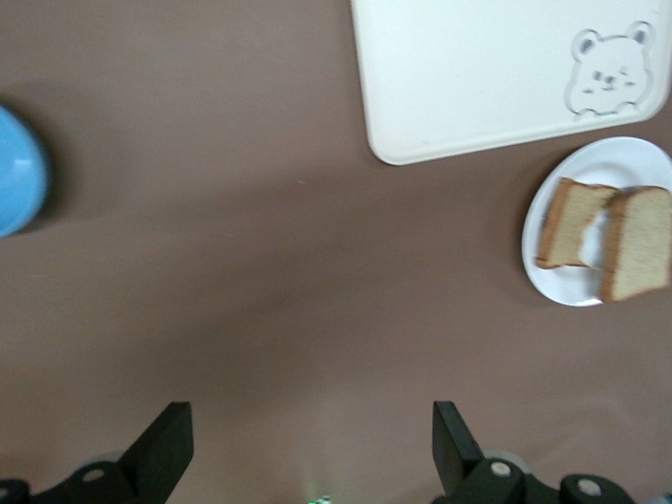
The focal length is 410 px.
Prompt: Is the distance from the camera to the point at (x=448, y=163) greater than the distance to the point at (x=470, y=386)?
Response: no

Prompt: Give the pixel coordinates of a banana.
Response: There isn't a banana in this view.

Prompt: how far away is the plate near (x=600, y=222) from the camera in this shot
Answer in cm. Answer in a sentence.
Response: The camera is separated from the plate near (x=600, y=222) by 51.3 centimetres.

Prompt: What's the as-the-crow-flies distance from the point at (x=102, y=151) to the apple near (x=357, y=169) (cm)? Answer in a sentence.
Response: I can't find the apple in this picture.

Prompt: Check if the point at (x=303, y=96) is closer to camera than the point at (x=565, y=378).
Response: yes

